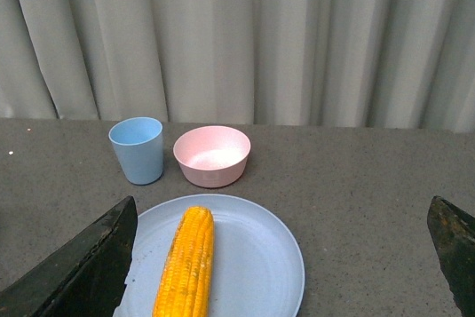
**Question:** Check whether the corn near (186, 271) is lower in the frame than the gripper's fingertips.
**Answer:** Yes

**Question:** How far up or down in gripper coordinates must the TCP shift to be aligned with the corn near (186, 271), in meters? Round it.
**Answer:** Down by 0.23 m

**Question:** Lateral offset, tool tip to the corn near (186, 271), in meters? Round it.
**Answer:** Left by 0.07 m

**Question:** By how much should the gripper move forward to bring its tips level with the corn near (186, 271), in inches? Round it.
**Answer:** 6 in

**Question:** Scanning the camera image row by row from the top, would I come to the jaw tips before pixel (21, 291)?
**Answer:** Yes

